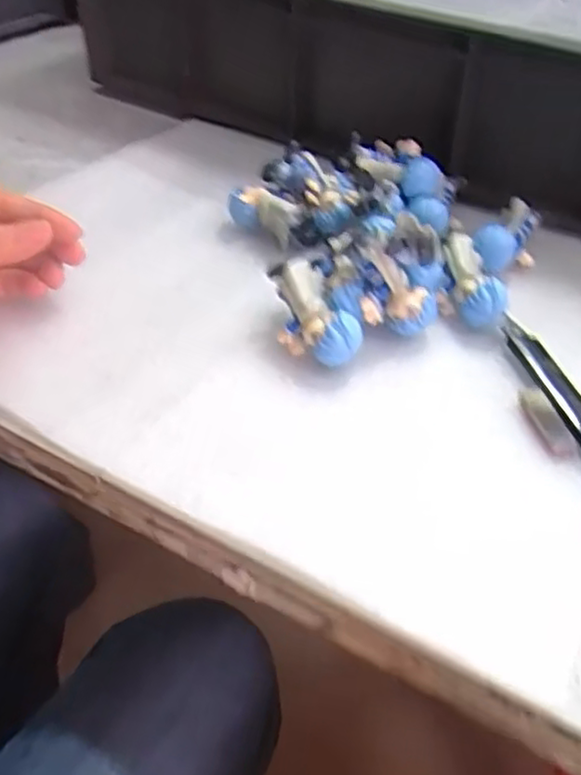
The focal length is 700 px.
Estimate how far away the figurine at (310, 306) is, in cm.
35.6
